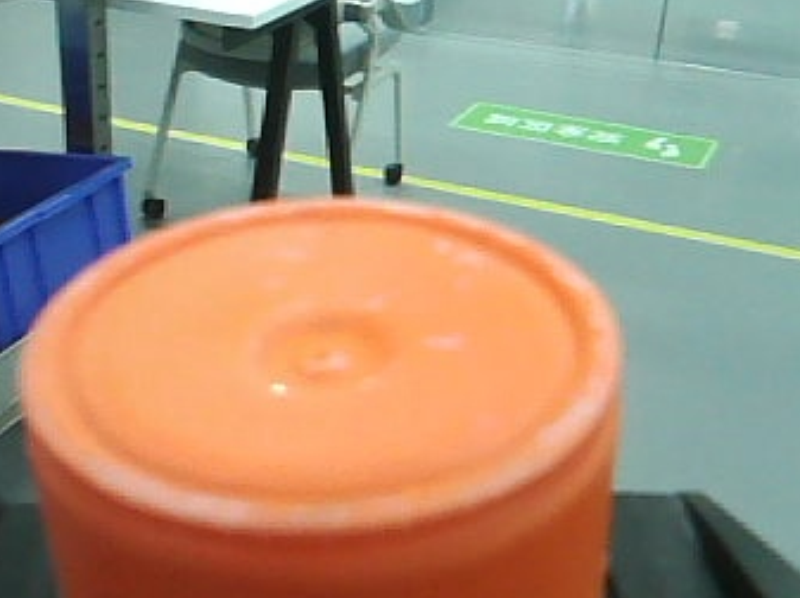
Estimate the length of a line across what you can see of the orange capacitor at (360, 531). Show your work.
Real size ≈ 3.9 cm
Edges: (48, 531), (611, 531)
Size in the image = 611 - 48 = 563 px
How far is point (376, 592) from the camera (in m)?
0.072
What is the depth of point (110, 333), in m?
0.087
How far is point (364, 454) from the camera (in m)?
0.075
